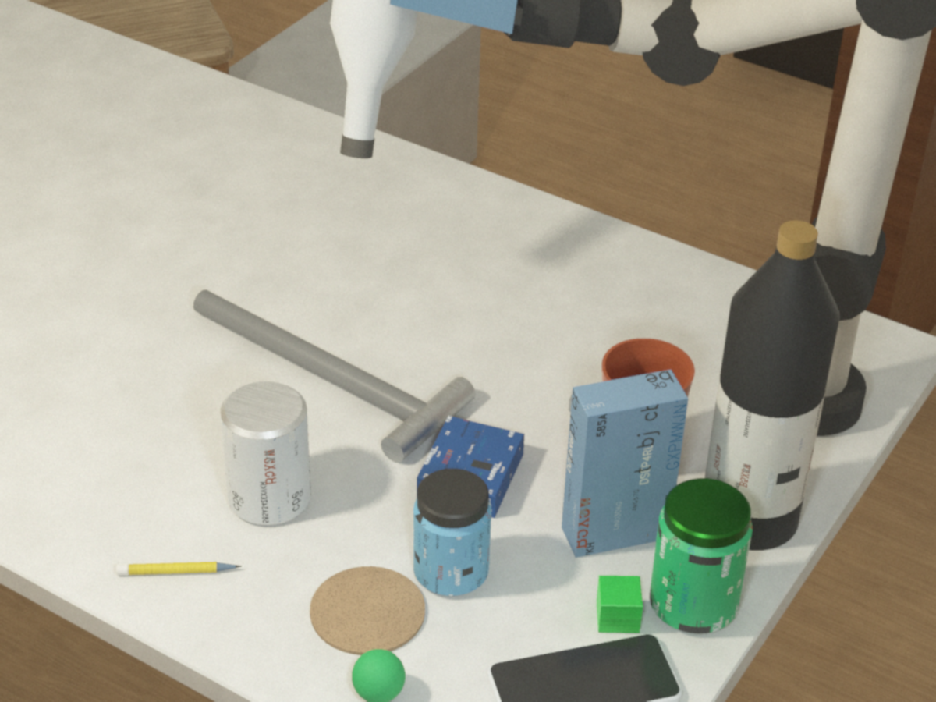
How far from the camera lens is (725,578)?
1430 mm

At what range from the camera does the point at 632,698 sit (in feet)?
4.626

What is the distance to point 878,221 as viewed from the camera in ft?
5.048

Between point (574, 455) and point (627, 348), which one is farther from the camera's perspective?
point (627, 348)

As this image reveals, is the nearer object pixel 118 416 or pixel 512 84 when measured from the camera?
pixel 118 416

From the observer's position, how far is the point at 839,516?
1592 millimetres

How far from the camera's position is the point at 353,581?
1506 millimetres

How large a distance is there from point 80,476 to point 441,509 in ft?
1.197

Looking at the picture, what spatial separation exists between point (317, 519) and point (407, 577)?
0.109 m

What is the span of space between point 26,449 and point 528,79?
2.470m

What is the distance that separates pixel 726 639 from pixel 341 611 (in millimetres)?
321

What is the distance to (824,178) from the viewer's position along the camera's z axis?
2828mm

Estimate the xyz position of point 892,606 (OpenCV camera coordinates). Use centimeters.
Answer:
(65.8, 39.6, 274.9)

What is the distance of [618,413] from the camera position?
56.74 inches

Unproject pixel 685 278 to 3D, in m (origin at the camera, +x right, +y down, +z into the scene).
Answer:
(0.227, -0.075, 1.852)

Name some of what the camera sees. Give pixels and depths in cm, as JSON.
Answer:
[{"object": "block", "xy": [619, 604], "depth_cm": 145.2}, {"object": "coaster", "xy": [366, 610], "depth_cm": 148.1}]

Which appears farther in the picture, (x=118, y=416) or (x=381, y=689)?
(x=118, y=416)

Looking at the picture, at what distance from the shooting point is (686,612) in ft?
4.771
